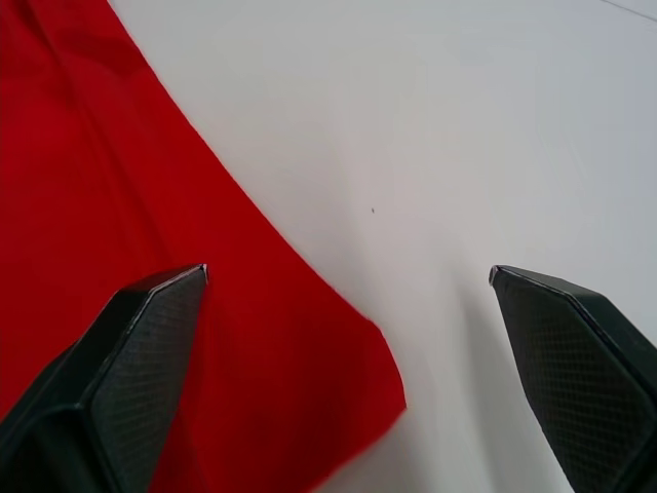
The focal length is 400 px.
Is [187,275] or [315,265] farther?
[315,265]

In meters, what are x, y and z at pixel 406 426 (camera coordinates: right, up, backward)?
(0.019, -0.046, -0.101)

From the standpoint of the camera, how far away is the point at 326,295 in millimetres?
119

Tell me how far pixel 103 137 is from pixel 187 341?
0.11 metres

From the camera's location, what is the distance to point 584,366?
0.215 feet

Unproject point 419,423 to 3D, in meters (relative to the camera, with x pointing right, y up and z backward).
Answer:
(0.023, -0.045, -0.101)

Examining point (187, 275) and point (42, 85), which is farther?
point (42, 85)

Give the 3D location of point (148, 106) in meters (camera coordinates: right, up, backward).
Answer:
(-0.076, 0.058, -0.168)

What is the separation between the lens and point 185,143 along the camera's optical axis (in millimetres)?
156

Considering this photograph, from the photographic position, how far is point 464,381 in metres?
0.10

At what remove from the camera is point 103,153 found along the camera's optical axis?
0.496 feet

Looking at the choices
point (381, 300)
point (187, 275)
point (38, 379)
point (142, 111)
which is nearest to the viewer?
point (38, 379)

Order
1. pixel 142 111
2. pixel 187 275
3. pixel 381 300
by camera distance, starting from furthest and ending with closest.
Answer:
pixel 142 111
pixel 381 300
pixel 187 275

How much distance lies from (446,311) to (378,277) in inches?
0.87

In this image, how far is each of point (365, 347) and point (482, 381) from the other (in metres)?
0.03

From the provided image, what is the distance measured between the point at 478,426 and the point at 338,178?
9.0cm

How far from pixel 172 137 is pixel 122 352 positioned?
0.12 m

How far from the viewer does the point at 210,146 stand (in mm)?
162

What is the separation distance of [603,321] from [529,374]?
2.3 centimetres

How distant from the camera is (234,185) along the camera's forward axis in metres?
0.14

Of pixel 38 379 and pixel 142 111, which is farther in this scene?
pixel 142 111

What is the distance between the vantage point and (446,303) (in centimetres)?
11.7

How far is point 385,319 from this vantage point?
11.6cm
